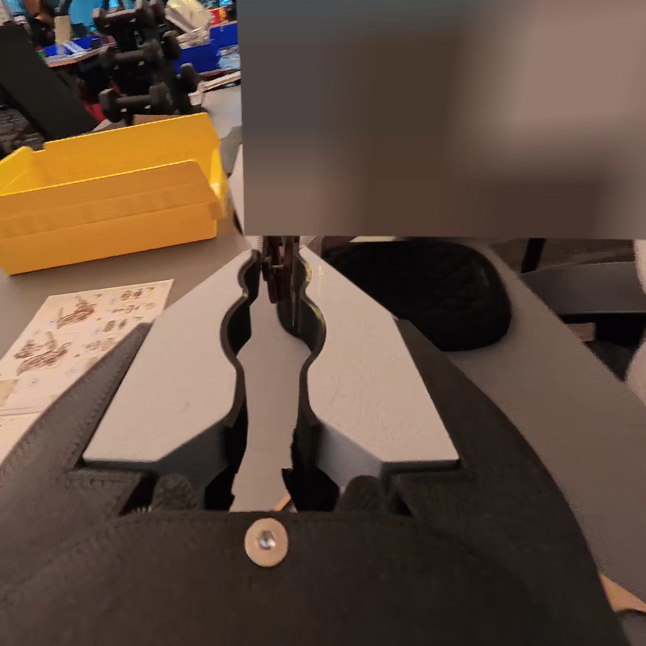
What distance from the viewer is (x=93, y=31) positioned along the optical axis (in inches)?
166.14

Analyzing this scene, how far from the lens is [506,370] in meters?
0.28

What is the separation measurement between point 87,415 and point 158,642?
4.1 cm

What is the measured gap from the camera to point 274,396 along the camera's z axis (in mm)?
270

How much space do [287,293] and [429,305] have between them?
0.581ft

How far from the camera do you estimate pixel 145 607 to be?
46mm

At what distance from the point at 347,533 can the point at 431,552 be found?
0.01 metres

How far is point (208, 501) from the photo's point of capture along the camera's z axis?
0.22 m

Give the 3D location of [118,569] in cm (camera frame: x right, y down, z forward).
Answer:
(-2.7, 3.1, 4.9)

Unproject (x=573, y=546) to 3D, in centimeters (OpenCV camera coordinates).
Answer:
(3.5, 3.1, 6.2)

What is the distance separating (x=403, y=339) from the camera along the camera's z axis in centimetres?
9.3

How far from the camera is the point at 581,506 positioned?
0.21 metres

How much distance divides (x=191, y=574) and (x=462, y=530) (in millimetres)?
39

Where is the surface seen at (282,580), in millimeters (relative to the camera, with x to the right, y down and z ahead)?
(-6, 32, 50)

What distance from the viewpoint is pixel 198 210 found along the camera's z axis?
40.0 cm

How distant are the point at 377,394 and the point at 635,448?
226 millimetres

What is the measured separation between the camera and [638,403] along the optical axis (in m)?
0.25
